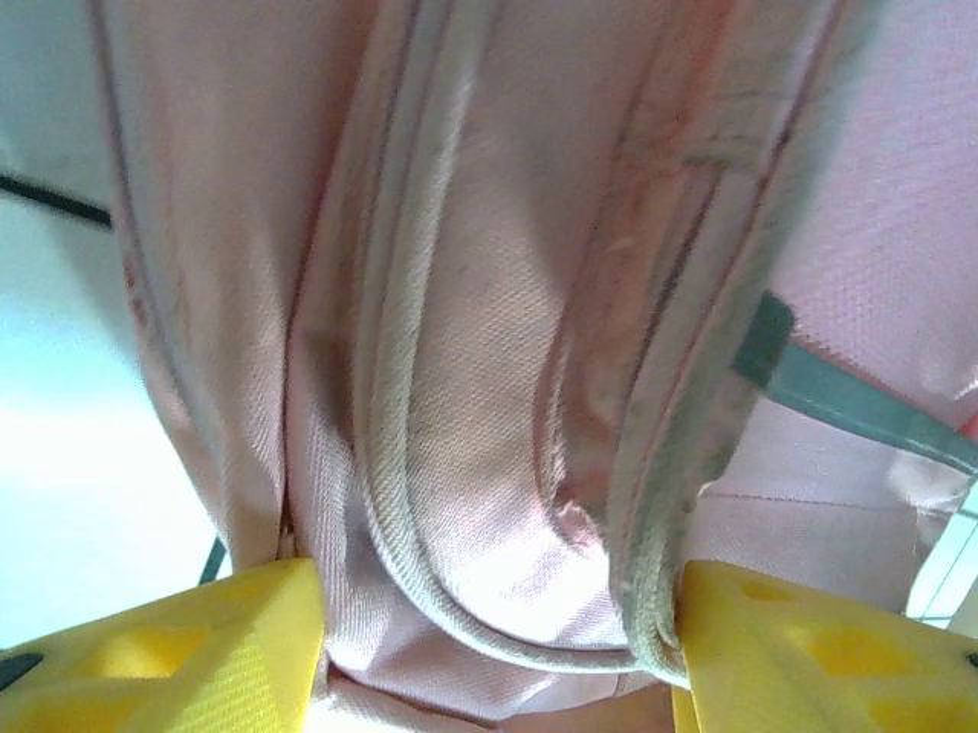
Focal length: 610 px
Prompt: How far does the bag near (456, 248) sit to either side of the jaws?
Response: left 0.6 centimetres

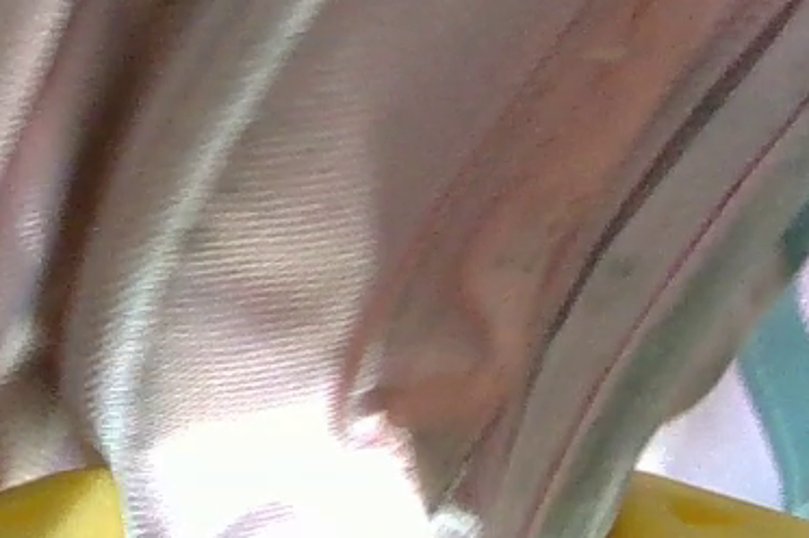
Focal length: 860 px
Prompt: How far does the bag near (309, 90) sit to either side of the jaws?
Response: left 0.4 centimetres

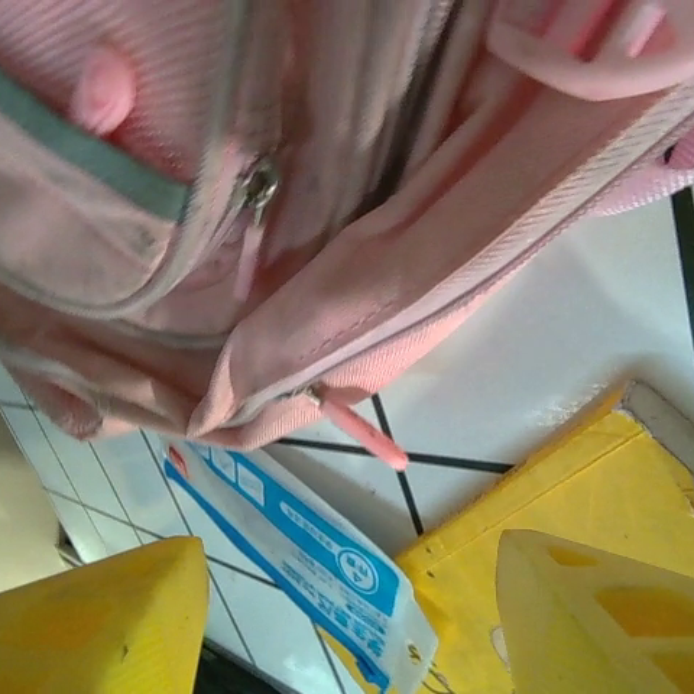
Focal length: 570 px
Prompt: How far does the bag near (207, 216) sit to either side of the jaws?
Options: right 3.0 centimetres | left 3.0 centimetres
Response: left 3.0 centimetres

